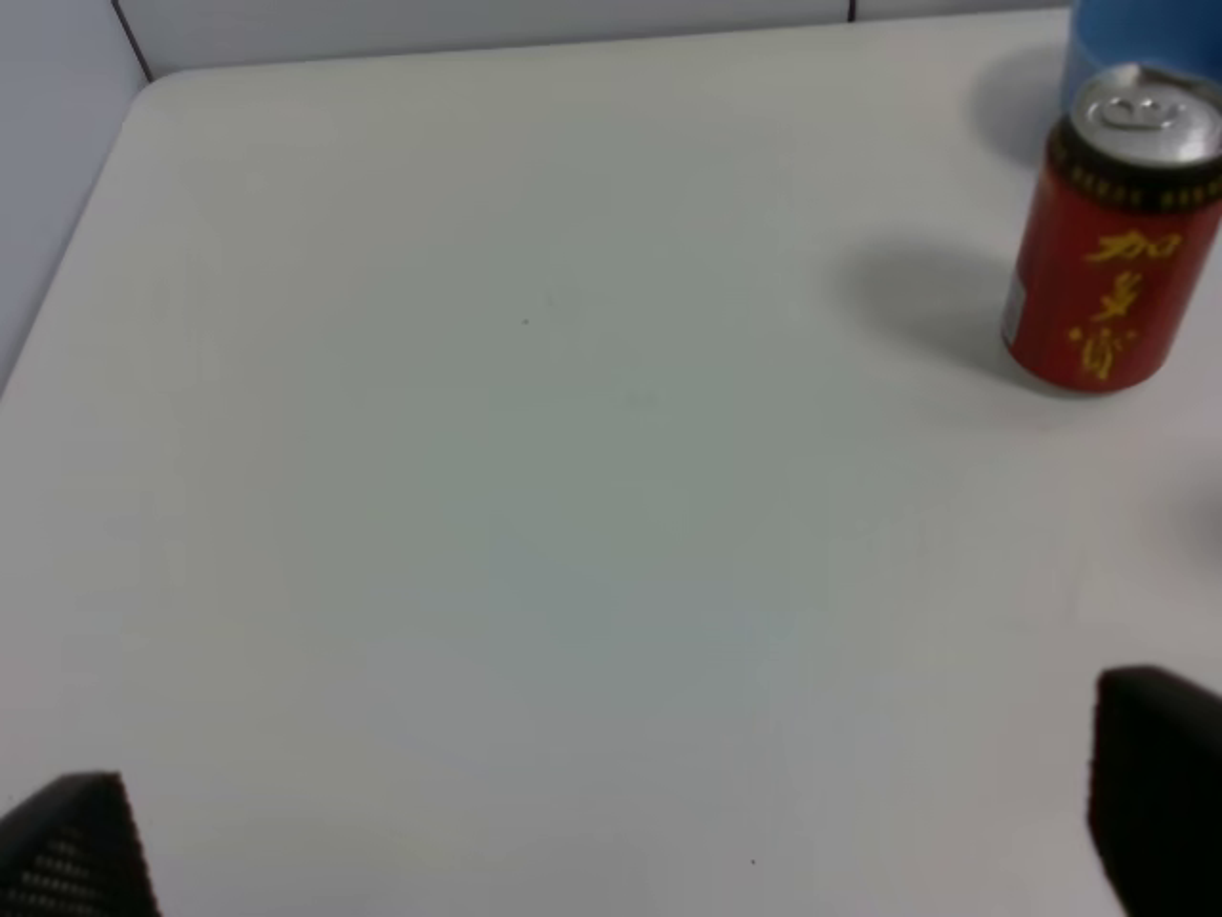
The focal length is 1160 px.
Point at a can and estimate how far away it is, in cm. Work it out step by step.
Position in the image: (1127, 209)
Edge pixels: (1080, 391), (1161, 71)
Apparent size = √((1161 - 1080)² + (391 - 71)²) = 330 px
Actual size ≈ 12.5 cm
Depth = focal length · actual size / apparent size = 1160 · 12.5 / 330 = 43.9 cm
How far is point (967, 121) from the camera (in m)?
0.61
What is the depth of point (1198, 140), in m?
0.40
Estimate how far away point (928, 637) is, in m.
0.41
